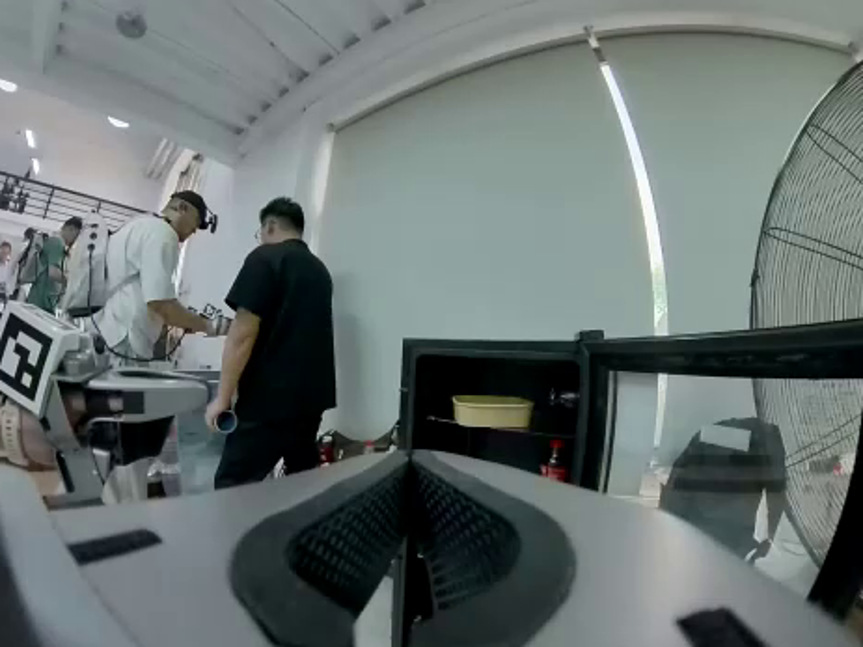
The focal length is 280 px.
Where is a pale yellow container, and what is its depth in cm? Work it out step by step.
Position in the image: (493, 409)
Edge pixels: (453, 412), (532, 412)
Apparent size = 532 - 453 = 79 px
Physical size: about 16.3 cm
Distance = focal length * physical size / apparent size = 280 * 16.3 / 79 = 57.8 cm
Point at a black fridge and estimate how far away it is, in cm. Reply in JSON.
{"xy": [412, 394], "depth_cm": 58.0}
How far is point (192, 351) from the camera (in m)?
2.295
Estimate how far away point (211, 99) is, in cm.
174.7
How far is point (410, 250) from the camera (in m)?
1.355
